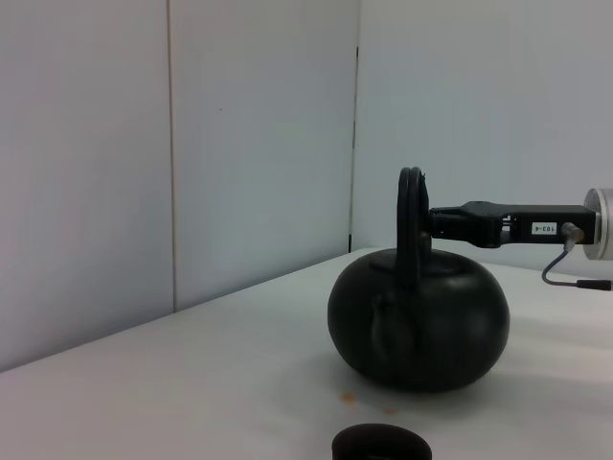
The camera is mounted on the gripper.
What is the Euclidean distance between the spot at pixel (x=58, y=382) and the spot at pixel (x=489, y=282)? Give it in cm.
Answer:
Straight line: 32.8 centimeters.
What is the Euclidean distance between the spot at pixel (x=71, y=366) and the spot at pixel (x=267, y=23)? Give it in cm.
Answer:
Straight line: 43.6 centimeters.
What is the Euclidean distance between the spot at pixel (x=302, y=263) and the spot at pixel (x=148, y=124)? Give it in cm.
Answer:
Straight line: 34.2 centimeters.
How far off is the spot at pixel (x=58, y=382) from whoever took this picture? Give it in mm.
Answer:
445 millimeters from the camera.
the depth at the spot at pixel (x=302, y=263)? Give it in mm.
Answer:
Maybe 830 millimeters.
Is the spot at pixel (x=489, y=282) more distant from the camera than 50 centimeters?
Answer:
No.
